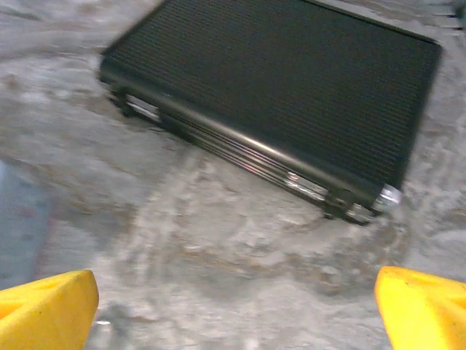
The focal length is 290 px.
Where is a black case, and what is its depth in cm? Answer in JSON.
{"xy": [306, 92], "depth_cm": 25.0}
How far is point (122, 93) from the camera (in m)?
0.270
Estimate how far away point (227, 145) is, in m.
0.253
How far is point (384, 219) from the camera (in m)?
0.265
